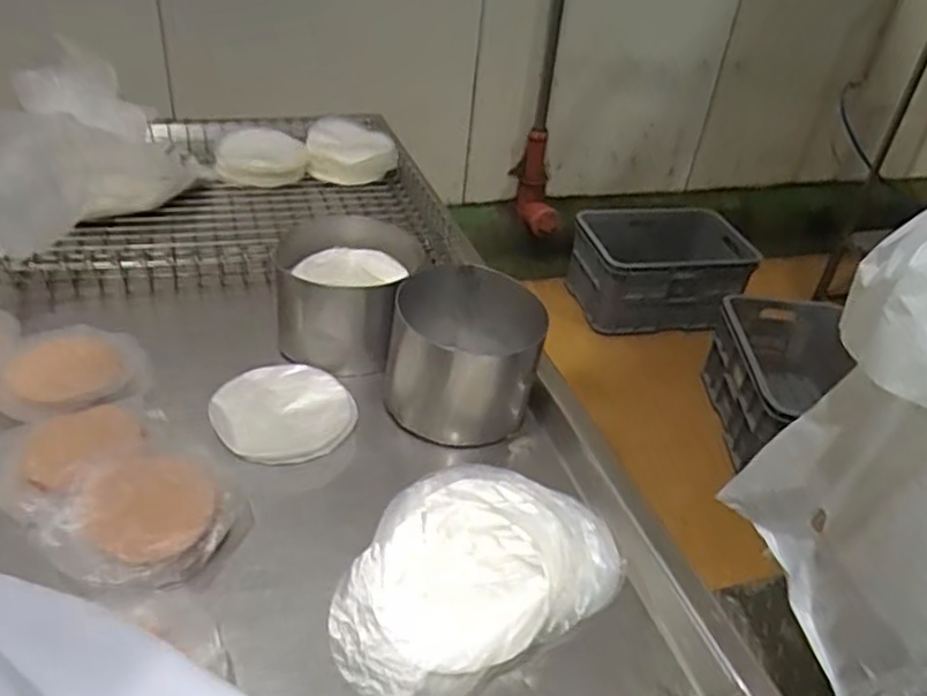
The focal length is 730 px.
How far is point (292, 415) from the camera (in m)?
0.652
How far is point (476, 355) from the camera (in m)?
0.632
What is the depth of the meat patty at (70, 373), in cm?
65.3
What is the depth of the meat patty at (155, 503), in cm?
53.5
